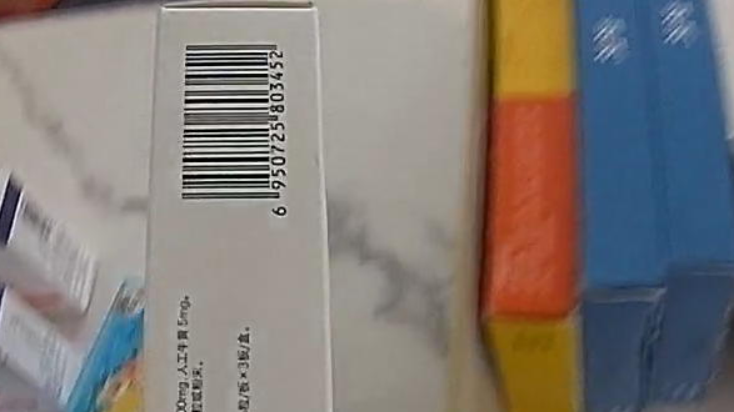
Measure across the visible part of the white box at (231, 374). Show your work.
Real span ≈ 2.6 cm
Opposite edges: (146, 374), (332, 375)
Span in pixels = √((332 - 146)² + (375 - 374)²) = 186 px
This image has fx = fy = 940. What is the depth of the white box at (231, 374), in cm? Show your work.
Distance = focal length · real span / span in pixels = 940 · 2.6 / 186 = 13.1 cm
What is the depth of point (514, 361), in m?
0.270
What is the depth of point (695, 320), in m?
0.248
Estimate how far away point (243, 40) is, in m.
0.145
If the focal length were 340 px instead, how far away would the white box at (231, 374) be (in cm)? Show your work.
Distance = focal length · real span / span in pixels = 340 · 2.6 / 186 = 4.8 cm
